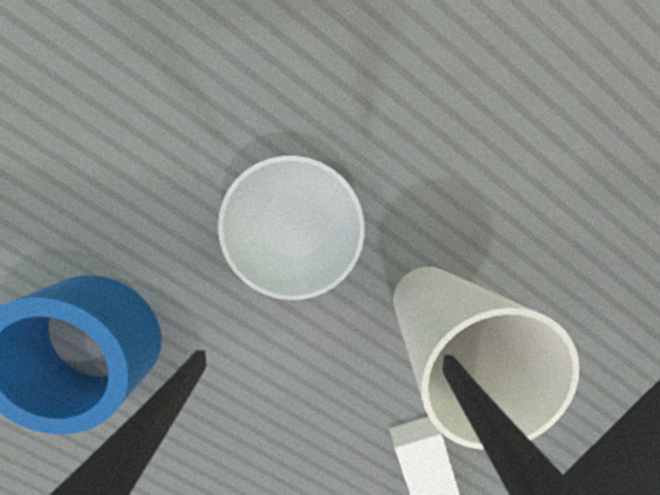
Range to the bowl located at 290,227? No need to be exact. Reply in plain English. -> Close to 24 cm.
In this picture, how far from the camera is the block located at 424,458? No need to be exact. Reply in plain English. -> 27 cm.
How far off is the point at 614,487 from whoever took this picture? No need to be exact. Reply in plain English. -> Close to 40 cm.
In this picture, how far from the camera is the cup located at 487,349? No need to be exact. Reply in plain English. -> Approximately 22 cm.
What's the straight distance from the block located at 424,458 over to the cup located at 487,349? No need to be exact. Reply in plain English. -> Straight line: 12 cm.
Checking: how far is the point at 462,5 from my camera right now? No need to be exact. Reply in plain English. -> It's 22 cm away.
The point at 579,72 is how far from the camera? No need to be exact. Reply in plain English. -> It's about 23 cm away.
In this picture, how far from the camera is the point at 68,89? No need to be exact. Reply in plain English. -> Roughly 22 cm from the viewpoint.
